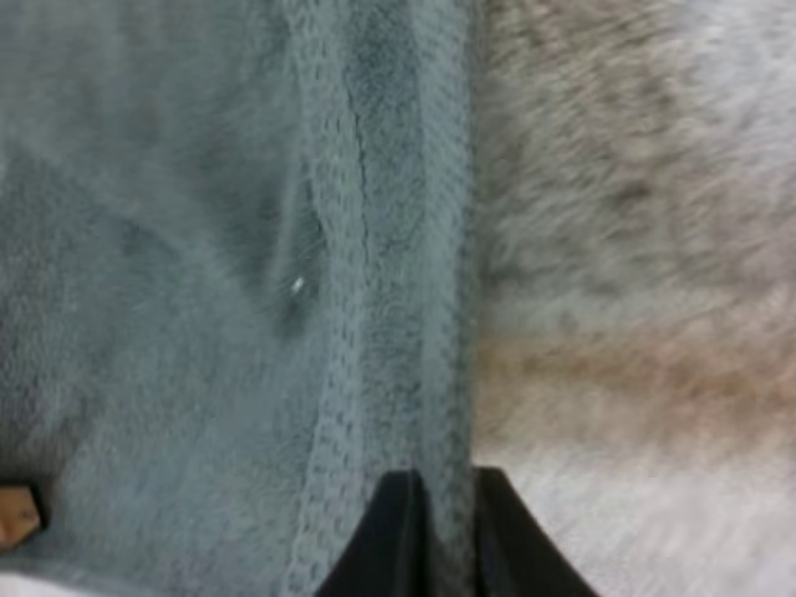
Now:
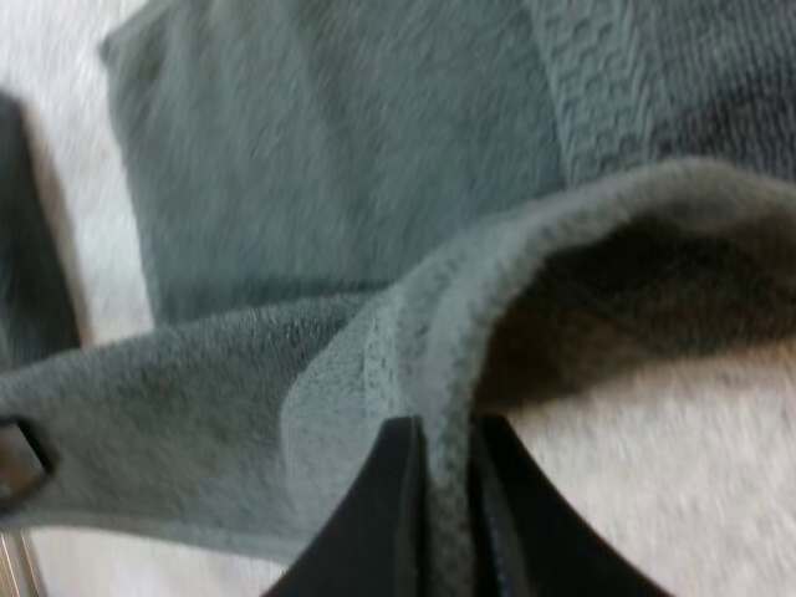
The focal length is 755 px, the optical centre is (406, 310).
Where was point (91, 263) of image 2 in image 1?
out of view
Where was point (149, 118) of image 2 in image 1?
out of view
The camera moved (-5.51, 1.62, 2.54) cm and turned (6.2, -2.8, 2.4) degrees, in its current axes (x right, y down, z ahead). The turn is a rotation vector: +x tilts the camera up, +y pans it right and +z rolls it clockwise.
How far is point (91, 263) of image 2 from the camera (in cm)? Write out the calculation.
Match in image 1: out of view, so can't triangulate
Depth by eye ≈ 35.4 cm
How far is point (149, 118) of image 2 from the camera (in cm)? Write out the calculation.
Match in image 1: out of view, so can't triangulate
Depth by eye ≈ 21.4 cm
